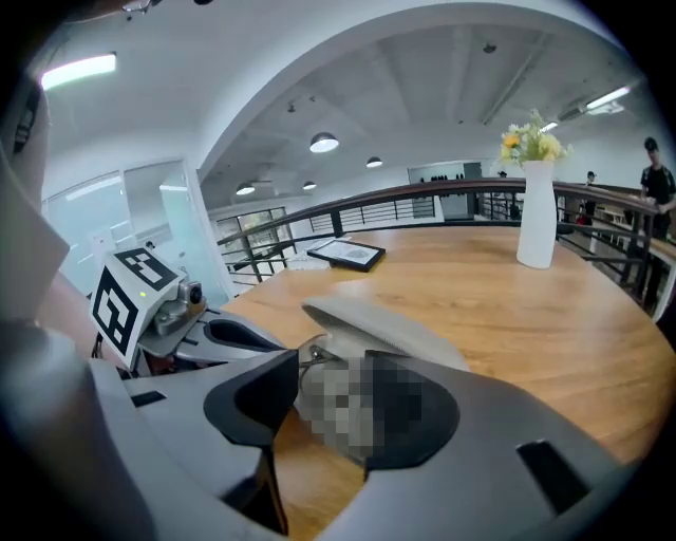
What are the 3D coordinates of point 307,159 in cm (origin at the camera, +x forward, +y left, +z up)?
(477.1, 95.9, 385.4)

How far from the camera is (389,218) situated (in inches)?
223.39

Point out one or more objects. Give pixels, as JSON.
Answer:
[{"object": "white vase", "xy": [538, 212]}, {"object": "case", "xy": [380, 322]}]

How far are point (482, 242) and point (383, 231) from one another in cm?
48.5

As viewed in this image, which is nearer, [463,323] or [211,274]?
[463,323]

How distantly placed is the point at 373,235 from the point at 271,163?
535.5 cm

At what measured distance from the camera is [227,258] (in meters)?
4.194

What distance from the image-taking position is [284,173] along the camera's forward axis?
16.156ft

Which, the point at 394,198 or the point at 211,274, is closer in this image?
the point at 394,198

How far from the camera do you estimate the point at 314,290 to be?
377 millimetres

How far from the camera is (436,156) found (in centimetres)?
411.9

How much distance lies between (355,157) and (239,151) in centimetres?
373.5

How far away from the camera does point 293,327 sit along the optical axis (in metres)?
0.261

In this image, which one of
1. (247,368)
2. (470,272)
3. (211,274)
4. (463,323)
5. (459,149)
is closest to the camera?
(247,368)

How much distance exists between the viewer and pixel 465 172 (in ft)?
13.635

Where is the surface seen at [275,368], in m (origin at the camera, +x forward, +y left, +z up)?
(0.078, 0.034, -0.054)

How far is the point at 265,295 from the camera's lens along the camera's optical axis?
400 millimetres

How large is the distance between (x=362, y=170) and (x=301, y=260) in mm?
5979
